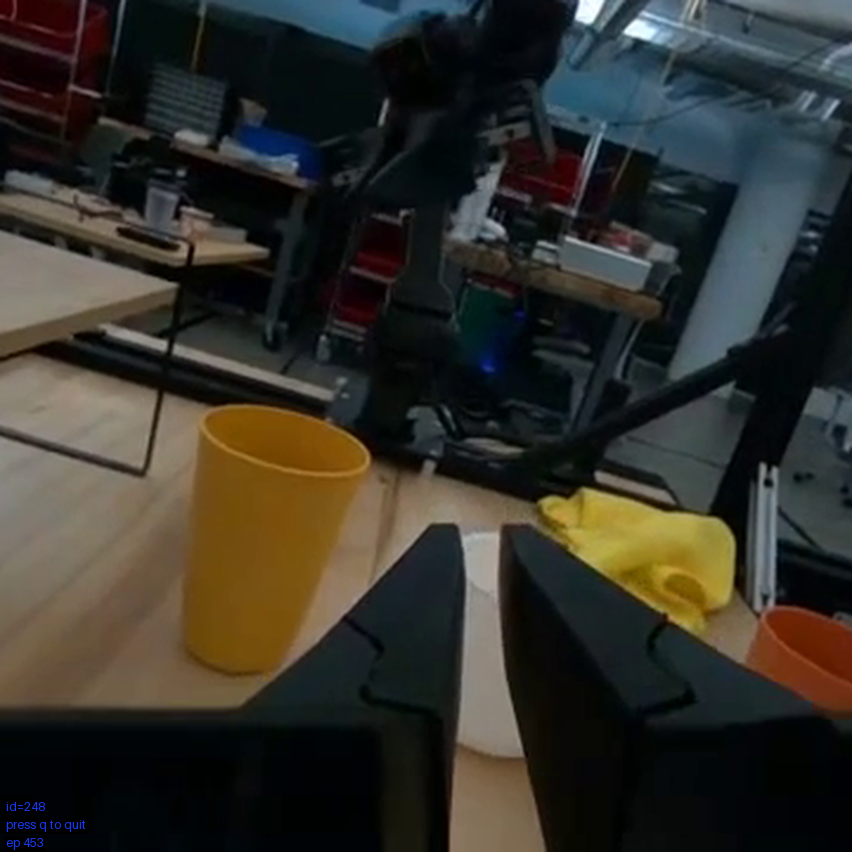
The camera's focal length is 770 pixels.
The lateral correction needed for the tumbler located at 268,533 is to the left.
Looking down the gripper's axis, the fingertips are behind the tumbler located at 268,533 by 0.227 meters.
